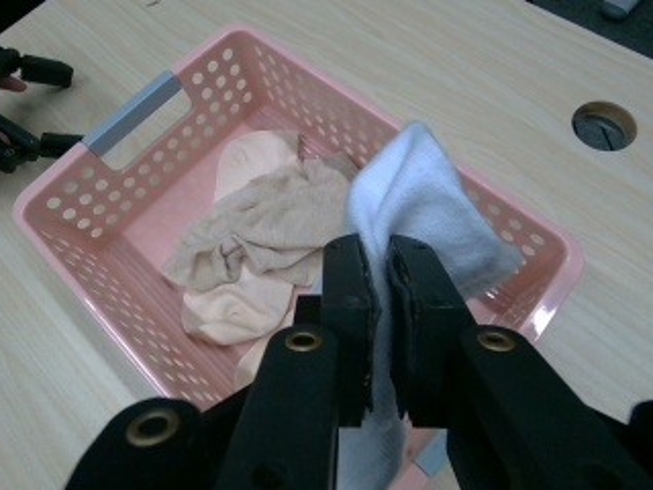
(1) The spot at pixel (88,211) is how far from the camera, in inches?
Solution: 13.0
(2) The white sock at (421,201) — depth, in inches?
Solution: 5.0
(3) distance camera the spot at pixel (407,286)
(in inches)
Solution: 3.4
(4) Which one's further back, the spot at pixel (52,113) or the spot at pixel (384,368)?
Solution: spot at pixel (52,113)
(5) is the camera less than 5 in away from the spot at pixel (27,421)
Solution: No.
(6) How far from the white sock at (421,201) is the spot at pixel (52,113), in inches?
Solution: 17.4
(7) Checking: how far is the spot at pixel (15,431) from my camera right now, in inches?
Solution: 12.5
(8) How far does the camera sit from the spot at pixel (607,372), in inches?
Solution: 11.2
